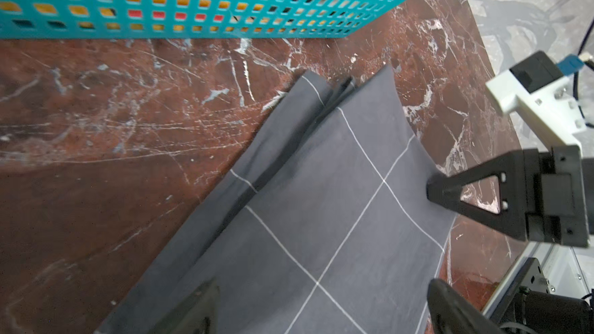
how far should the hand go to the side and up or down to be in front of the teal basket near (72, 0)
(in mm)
110 mm to the left, then 103 mm up.
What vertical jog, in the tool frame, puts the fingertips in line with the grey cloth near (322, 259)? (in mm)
50 mm down.
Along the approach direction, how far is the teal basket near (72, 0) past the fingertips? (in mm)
57 mm.
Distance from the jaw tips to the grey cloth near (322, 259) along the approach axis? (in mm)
59 mm.
